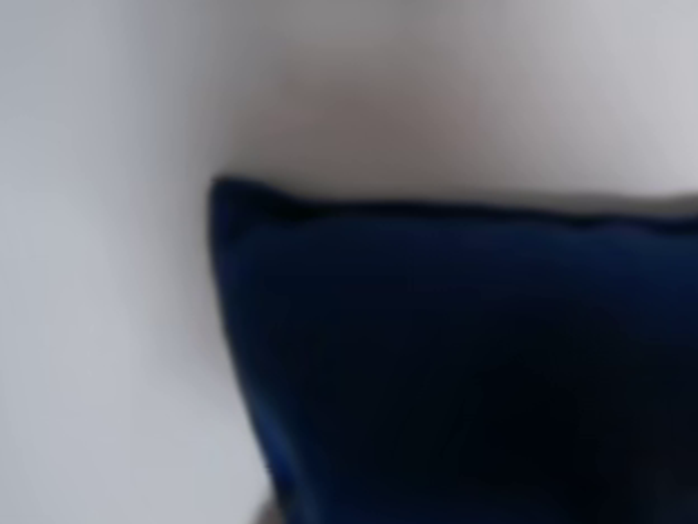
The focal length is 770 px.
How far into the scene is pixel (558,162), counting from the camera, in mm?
The camera is 148 mm from pixel (558,162).
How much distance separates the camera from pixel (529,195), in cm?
Pixel (529,195) sits about 15.1 cm away.
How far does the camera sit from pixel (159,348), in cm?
It's roughly 18.1 cm from the lens.
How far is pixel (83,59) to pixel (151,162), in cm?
Close to 2.3 cm.
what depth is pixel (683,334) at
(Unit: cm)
It's 12.5 cm away.
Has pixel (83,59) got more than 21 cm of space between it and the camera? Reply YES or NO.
NO
